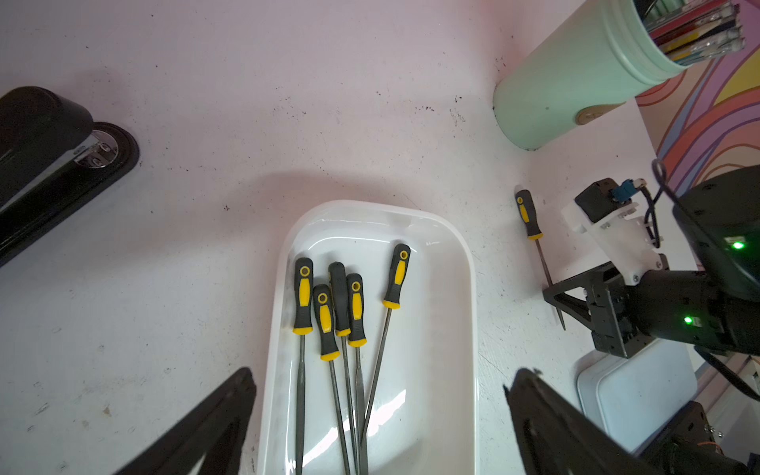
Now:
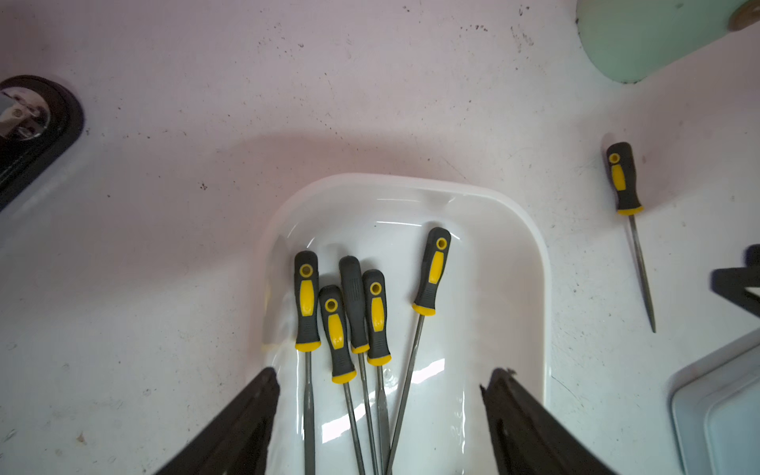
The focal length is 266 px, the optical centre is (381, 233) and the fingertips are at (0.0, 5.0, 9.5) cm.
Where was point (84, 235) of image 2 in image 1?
[128, 241]
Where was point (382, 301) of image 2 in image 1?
[360, 296]
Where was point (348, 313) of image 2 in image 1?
[335, 305]
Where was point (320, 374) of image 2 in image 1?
[311, 355]
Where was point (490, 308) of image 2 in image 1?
[439, 305]
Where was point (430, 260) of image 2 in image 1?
[395, 267]
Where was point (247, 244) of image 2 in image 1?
[258, 252]
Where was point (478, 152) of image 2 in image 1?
[429, 192]
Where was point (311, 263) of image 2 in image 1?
[309, 266]
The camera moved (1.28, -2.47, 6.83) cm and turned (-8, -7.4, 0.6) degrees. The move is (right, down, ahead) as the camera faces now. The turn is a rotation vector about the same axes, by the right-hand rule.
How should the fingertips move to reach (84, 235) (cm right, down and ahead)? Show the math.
Same point in image 1: (128, 241)
Lens distortion: small
Corrected for the turn = (128, 241) rotated by (8, 7.4, -0.6) degrees = (186, 207)
Parallax in x = 186 - 84 = 102 px
Pixels from centre = 186 - 381 = -195 px
Depth = (focal length * move right - pixels from centre * move ahead) / parallax = (266 * 1.28 - (-195) * 6.83) / 102 = (340.48 - (-1331.85)) / 102 = 1672.33 / 102 = 16.4 cm
Right of the camera = (x - centre x) * depth / focal length = (84 - 381) * 16.4 / 266 = -18.3 cm
Down from the camera = (y - centre y) * depth / focal length = (235 - 233) * 16.4 / 266 = 0.1 cm
Offset = (right, down, depth) - fingertips = (-18.3, 0.1, 16.4) - (0.0, 5.0, 9.5) = (-18.3, -4.9, 6.9) cm
Between the fingers? no
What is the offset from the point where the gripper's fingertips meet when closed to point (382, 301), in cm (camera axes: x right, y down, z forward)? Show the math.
Same point in image 1: (360, 296)
Lens distortion: small
Corrected for the turn = (360, 296) rotated by (8, 7.4, -0.6) degrees = (395, 258)
Parallax in y = 258 - 301 = -43 px
Pixels from centre = 258 - 233 = 25 px
Depth = (focal length * move down - pixels from centre * move ahead) / parallax = (266 * (-2.47) - 25 * 6.83) / (-43) = (-657.02 - 170.75) / (-43) = -827.77 / (-43) = 19.3 cm
Right of the camera ≈ 0.1 cm
Down from the camera ≈ 4.6 cm
Offset = (right, down, depth) - fingertips = (0.1, 4.6, 19.3) - (0.0, 5.0, 9.5) = (0.1, -0.4, 9.8) cm
Between the fingers? no
